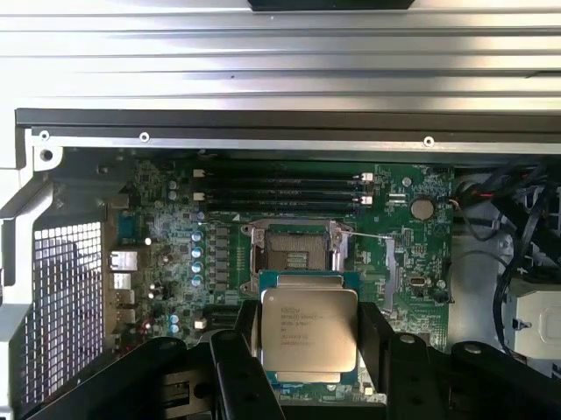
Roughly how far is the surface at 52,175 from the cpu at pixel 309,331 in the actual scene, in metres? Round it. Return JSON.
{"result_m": 0.16}
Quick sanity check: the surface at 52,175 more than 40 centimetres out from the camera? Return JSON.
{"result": false}
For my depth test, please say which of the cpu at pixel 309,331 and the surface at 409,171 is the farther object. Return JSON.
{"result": "surface at 409,171"}
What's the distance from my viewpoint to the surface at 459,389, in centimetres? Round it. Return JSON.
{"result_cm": 9}
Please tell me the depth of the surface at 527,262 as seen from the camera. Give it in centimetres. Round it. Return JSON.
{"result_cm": 29}
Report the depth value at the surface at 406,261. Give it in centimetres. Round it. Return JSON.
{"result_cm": 32}
